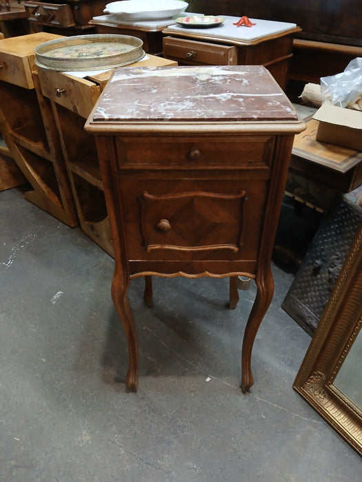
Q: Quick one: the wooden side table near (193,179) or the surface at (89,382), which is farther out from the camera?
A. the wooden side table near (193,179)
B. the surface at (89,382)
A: B
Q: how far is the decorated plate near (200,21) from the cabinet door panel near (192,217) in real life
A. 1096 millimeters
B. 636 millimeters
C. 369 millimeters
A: A
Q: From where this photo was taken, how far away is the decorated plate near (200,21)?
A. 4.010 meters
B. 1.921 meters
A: B
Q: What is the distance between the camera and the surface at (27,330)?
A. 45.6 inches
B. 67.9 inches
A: B
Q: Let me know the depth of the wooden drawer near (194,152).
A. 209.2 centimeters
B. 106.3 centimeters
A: B
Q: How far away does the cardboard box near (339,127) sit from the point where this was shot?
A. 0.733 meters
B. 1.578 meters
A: B
